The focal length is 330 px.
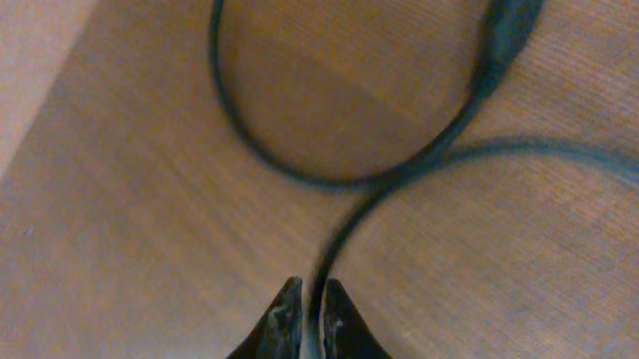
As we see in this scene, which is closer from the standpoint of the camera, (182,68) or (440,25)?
(440,25)

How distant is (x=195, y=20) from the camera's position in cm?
20.0

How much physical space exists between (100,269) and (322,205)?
0.159m

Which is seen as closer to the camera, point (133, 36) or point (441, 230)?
point (441, 230)

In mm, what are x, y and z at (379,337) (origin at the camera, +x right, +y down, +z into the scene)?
(25, 67, 136)

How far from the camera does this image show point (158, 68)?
207 millimetres

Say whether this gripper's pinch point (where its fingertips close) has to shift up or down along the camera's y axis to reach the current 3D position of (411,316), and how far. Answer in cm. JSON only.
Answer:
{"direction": "down", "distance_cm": 2.2}

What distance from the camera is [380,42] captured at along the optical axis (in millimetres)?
151

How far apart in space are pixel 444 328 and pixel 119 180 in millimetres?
206

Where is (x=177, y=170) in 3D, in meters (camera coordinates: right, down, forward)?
(-0.085, -0.006, 0.191)

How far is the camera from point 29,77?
238 mm

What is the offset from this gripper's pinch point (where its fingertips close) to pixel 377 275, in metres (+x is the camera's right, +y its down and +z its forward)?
(0.026, 0.007, 0.044)

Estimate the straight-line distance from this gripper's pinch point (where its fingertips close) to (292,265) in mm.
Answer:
62

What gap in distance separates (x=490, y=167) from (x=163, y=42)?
20.6 centimetres

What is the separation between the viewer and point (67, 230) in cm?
22.3

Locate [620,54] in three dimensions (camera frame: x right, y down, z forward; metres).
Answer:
(0.108, -0.045, 0.115)

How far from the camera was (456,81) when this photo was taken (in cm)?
13.6

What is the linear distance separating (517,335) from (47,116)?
0.329 meters

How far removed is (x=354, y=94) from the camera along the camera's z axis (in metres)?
0.153

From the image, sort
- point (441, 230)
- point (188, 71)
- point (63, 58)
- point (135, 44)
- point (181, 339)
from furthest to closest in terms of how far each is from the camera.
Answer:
point (63, 58)
point (135, 44)
point (188, 71)
point (181, 339)
point (441, 230)

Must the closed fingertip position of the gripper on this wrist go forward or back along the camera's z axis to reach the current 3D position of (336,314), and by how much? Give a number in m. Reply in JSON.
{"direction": "back", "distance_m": 0.025}

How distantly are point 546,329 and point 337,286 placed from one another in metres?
0.086

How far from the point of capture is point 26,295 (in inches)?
9.12

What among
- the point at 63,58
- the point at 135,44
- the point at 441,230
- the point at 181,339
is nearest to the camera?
the point at 441,230

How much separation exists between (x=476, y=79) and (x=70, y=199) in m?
0.264

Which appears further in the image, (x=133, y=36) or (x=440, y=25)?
(x=133, y=36)

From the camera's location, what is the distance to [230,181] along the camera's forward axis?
17.5 cm
